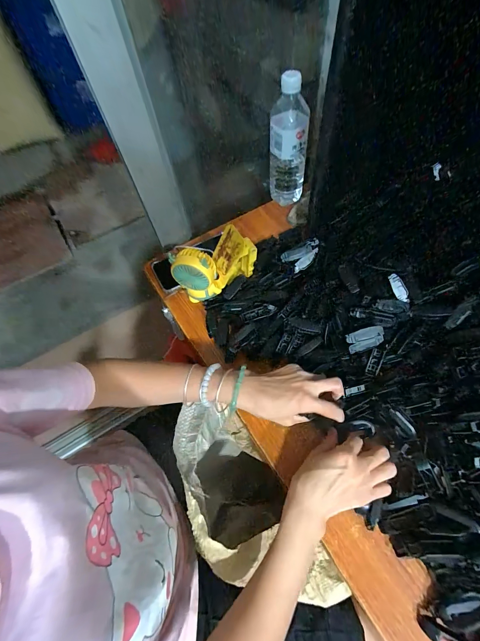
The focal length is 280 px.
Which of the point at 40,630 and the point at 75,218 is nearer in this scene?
the point at 40,630

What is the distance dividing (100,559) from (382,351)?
383 mm

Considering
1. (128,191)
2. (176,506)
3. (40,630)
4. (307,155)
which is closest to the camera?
(40,630)

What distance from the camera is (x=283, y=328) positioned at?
42.8cm

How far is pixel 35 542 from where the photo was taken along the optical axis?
0.591 ft

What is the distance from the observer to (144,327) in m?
1.218

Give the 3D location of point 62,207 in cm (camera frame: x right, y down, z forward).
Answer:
(-93.5, -58.8, 162.1)

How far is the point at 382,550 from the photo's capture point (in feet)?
1.009

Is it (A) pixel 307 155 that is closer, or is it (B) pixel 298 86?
(B) pixel 298 86

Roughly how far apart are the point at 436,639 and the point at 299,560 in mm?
158

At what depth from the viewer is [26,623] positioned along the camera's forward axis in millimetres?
156

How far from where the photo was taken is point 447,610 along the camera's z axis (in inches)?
10.37

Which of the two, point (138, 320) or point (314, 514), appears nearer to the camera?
point (314, 514)

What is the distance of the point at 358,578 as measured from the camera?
294mm

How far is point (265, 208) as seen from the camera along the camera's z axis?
64.3 cm

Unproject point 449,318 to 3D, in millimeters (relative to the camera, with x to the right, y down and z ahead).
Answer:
(292, -1, 382)

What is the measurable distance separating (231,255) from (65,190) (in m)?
1.583

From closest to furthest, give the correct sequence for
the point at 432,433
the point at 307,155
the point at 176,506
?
the point at 432,433, the point at 176,506, the point at 307,155

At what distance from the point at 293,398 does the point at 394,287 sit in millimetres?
233

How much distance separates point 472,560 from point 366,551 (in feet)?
0.343

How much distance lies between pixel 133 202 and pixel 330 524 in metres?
1.715

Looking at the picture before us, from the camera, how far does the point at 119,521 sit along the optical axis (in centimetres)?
26.6

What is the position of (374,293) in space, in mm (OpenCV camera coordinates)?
(196, -37, 404)
